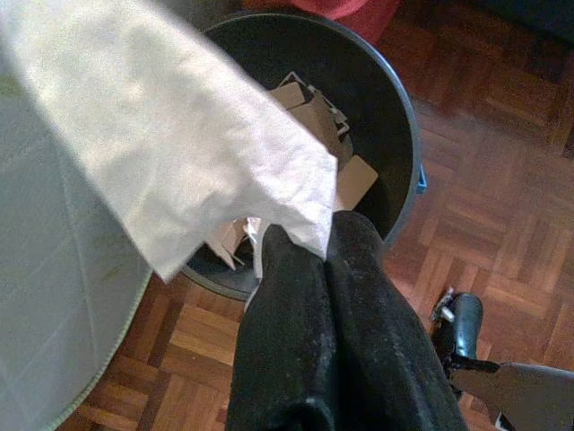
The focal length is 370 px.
> Which would the camera see as farther away: the bin at <408, 135> or the surface at <433, 54>? Use a full sentence.
Checking the bin at <408, 135> against the surface at <433, 54>, the farther from the camera turns out to be the surface at <433, 54>.
> depth check: the surface at <370, 180> vs the surface at <412, 174>, which is farther
Use a full sentence.
In this photo, of the surface at <370, 180> and the surface at <412, 174>, the more distant one is the surface at <370, 180>.
> Figure out the depth difference between the surface at <475, 136> and the closer surface at <291, 24>
Report lengths in mm. Use a full sentence.
The depth gap between the surface at <291, 24> and the farther surface at <475, 136> is 281 mm.
> Need the closer of the surface at <90, 355> and the surface at <512, 196> to the camera. Use a full sentence.
For the surface at <90, 355> versus the surface at <512, 196>, closer to the camera is the surface at <90, 355>.
> Please give distance of the surface at <412, 174> from the bin at <408, 135>. Report lengths in mm. Use a full sentence.
The direct distance between the surface at <412, 174> and the bin at <408, 135> works out to 44 mm.
> Estimate the distance that separates the surface at <512, 196> and the surface at <475, 136>. Report lengths in mm. Use a full sentence.
Measured in 3D, the distance from the surface at <512, 196> to the surface at <475, 136> is 132 mm.
> I want to know how far the surface at <291, 24> is from the surface at <370, 180>. Report lengths in mm. Use a full sentence.
distance from the surface at <291, 24> to the surface at <370, 180> is roughly 203 mm
> What's the 3D distance the surface at <433, 54> to the surface at <90, 355> in mm? Use a full sentence.
Going straight from the surface at <433, 54> to the surface at <90, 355> covers 792 mm.
